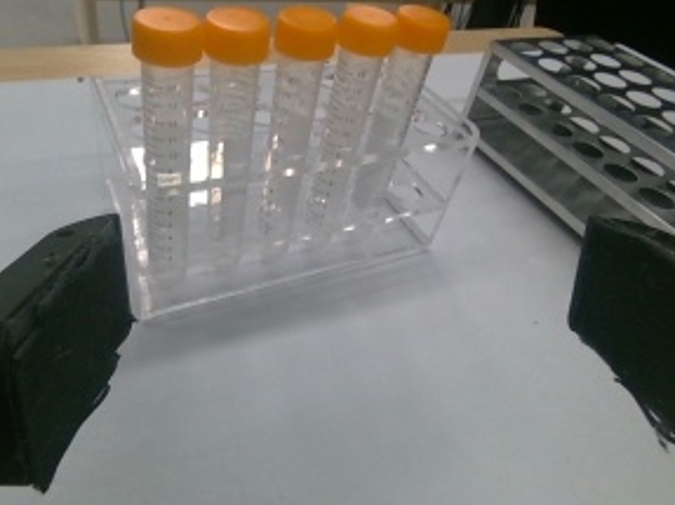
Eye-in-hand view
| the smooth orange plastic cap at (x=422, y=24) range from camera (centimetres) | 18.3 |
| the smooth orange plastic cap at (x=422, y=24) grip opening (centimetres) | 1.7 |
